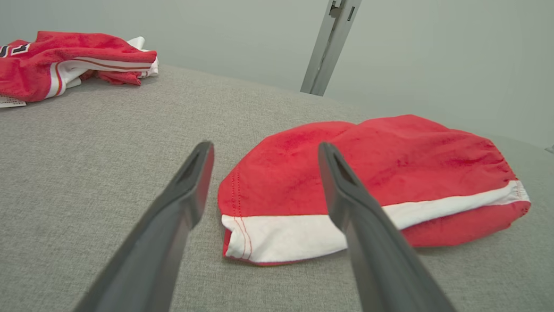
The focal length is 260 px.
Q1. I'd like the distance from the camera to pixel 3,238. Give it in meters. Digits only.
A1. 0.157

Q2. I'd like the distance from the camera to pixel 368,6. Give it in meters. Digits only.
A2. 0.645

Q3. I'd like the distance from the camera to pixel 386,44. Give it in meters. Digits only.
A3. 0.711

